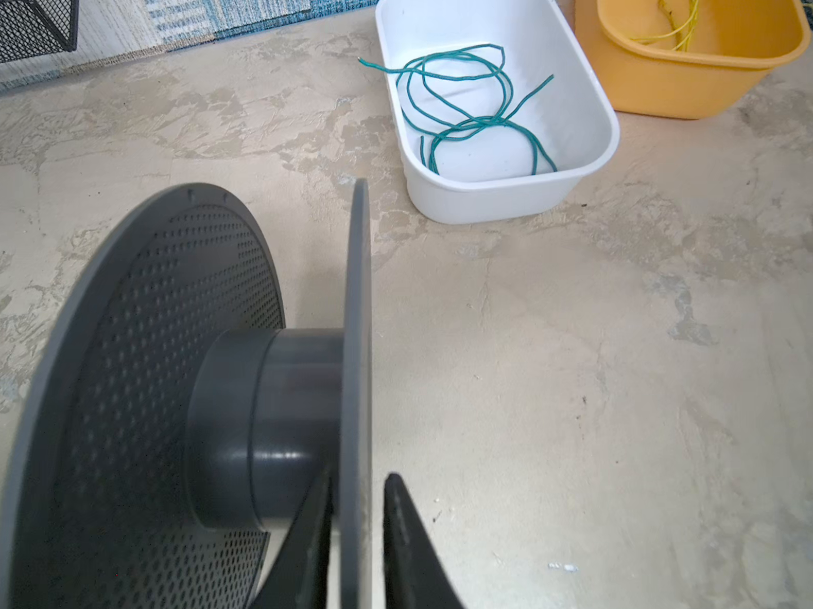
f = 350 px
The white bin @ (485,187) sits 246 millimeters from the camera.
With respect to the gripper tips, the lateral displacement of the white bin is 94 millimeters right.
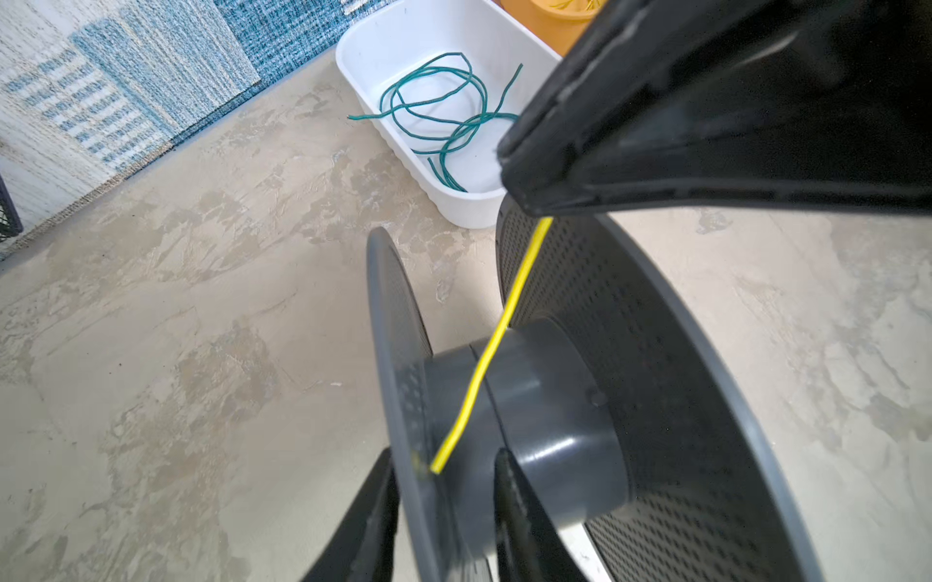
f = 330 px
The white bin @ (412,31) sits 362 millimeters from the camera.
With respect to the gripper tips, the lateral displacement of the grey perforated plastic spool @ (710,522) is 62 millimeters right.
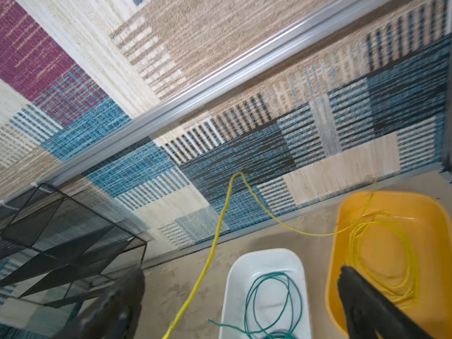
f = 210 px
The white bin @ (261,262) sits 458 millimeters from the camera.
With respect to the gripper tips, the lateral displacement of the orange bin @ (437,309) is 295 millimeters right.
